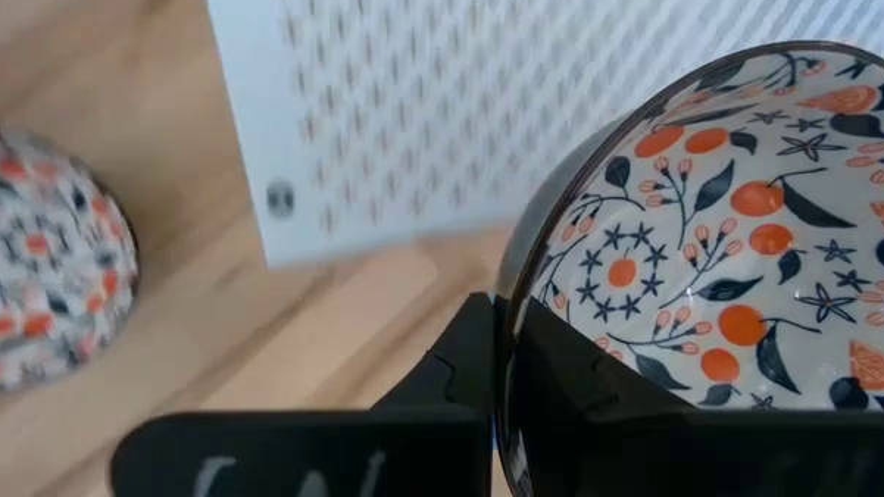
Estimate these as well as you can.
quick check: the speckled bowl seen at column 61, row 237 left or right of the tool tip Left
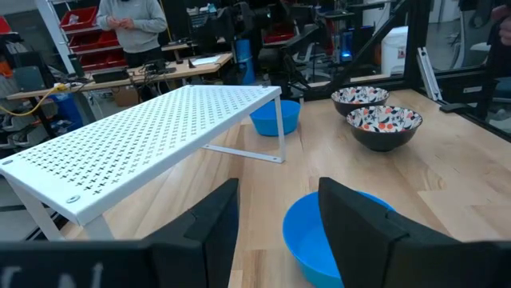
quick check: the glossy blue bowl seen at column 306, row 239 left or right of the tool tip Right
